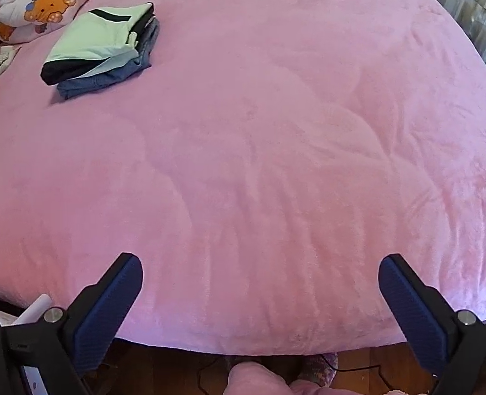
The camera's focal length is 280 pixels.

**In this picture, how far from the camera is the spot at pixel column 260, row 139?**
52.3 cm

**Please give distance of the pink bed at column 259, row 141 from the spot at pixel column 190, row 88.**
22.5 cm

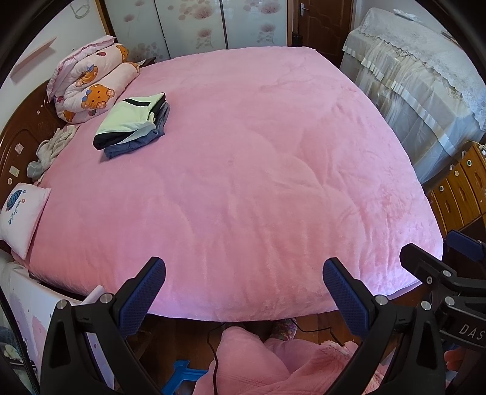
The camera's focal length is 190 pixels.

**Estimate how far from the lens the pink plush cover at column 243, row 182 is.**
53.3 cm

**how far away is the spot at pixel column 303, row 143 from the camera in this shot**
58.9 cm

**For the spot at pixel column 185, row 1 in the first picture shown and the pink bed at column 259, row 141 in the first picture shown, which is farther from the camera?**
the spot at pixel column 185, row 1 in the first picture shown

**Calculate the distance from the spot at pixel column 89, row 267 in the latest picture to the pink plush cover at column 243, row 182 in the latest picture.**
57.9 cm

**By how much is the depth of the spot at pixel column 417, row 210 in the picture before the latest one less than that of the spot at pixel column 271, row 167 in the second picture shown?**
11.3 cm

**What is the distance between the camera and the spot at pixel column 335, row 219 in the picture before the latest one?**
45.7 cm

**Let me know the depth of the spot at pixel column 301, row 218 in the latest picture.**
47.7 cm

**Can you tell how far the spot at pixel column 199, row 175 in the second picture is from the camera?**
55.3 cm

